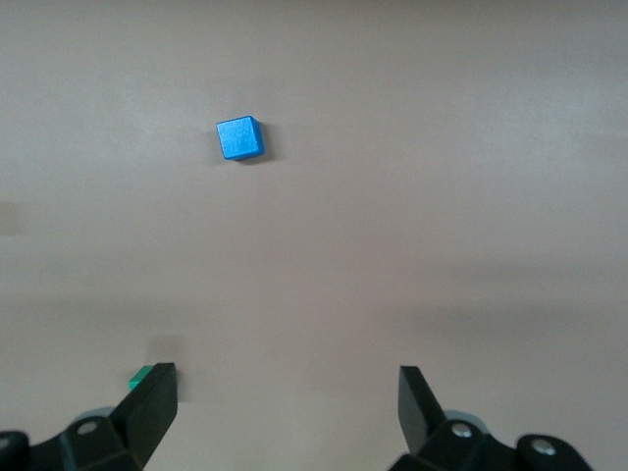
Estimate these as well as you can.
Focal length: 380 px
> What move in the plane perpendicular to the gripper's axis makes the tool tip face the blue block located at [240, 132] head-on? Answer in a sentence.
In the wrist camera view, aligning the jaws with the blue block located at [240, 132] takes a move of 8.6 cm to the left and 15.8 cm up.
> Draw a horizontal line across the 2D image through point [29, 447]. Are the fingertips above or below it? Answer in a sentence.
In the 2D image, the fingertips are above point [29, 447].
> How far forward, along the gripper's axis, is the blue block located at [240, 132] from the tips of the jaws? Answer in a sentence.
Ignoring sideways offset, the blue block located at [240, 132] is ahead of the fingertips along the gripper's axis by 36.3 cm.
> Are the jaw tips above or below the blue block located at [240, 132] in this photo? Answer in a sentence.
The jaw tips appear below the blue block located at [240, 132] in the photo.
